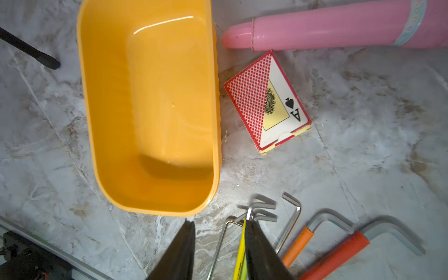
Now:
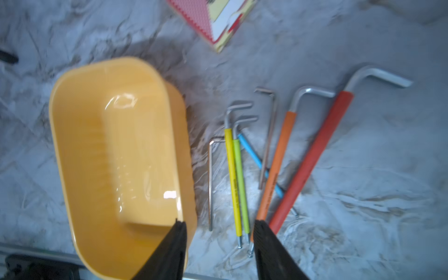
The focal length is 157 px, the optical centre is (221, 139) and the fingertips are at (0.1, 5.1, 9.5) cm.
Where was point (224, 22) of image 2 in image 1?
[275, 136]
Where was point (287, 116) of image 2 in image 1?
[304, 230]
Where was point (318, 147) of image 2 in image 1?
[326, 268]
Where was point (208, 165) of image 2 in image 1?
[219, 236]
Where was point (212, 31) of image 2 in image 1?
[260, 138]
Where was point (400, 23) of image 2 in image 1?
[431, 199]
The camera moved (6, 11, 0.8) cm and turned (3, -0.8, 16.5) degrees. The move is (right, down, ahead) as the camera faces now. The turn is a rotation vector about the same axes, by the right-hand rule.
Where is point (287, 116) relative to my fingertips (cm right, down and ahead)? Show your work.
In image 1: (304, 230)
Lens distortion: small, but non-square pixels can throw off triangulation
Estimated depth ≈ 18.5 cm
Right of the camera ≈ 7.8 cm
Down from the camera ≈ -2.5 cm
From the fingertips = (right, down, depth) - fingertips = (7.8, -2.5, 18.5) - (0.1, 5.1, 9.5) = (7.7, -7.6, 9.0) cm
Would the fingertips close on that exact spot? no
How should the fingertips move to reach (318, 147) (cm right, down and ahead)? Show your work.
In image 1: (326, 268)
Lens distortion: small, but non-square pixels can throw off triangulation
Estimated depth ≈ 17.7 cm
Right of the camera = (x - centre x) · depth / focal length = (318 - 221) · 17.7 / 157 = 10.9 cm
Down from the camera = (y - centre y) · depth / focal length = (147 - 139) · 17.7 / 157 = 0.9 cm
From the fingertips = (right, down, depth) - fingertips = (10.9, 0.9, 17.7) - (0.1, 5.1, 9.5) = (10.8, -4.2, 8.2) cm
Would the fingertips close on that exact spot? no
